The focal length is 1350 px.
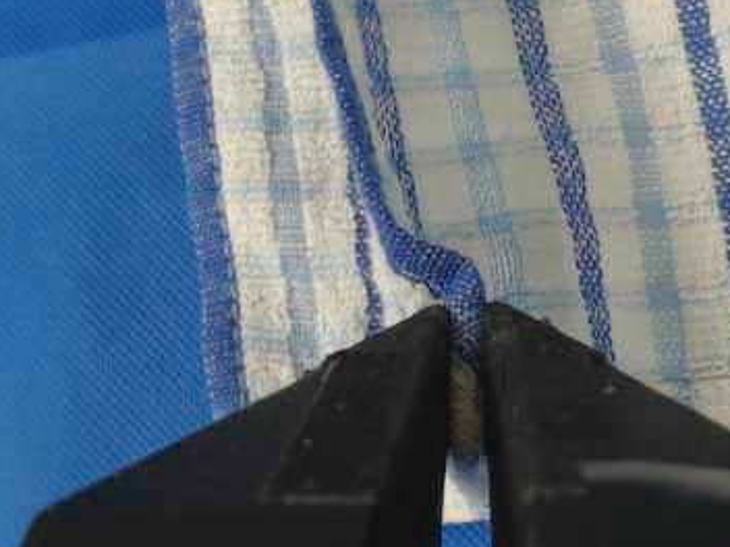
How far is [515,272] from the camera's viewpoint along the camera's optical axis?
8.20 inches

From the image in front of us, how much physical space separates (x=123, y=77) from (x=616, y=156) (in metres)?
0.091

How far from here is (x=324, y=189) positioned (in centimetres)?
22.1

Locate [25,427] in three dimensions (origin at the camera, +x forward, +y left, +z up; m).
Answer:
(0.238, 0.058, -0.027)

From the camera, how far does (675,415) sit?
0.345 feet

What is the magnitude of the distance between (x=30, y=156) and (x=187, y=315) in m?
0.045

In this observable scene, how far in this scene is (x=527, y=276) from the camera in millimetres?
208

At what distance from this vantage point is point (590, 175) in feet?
0.696

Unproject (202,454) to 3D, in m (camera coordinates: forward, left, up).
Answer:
(0.100, 0.012, -0.013)

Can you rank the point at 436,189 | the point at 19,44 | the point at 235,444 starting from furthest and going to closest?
the point at 19,44
the point at 436,189
the point at 235,444

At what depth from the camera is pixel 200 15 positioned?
0.235m

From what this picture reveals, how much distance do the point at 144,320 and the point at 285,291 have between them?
0.030m

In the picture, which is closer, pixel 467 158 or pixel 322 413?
pixel 322 413

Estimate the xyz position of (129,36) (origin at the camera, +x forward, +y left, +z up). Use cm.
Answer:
(24.8, 4.2, 4.3)

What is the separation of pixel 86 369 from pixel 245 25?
6.5 centimetres

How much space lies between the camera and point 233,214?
22.4 centimetres

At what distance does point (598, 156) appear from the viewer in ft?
0.699

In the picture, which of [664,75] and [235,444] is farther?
[664,75]

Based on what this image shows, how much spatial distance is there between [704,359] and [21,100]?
132mm

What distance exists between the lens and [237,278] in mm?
222

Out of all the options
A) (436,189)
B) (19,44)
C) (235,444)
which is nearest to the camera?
(235,444)

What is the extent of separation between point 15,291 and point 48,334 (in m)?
0.011

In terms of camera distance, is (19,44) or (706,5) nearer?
(706,5)
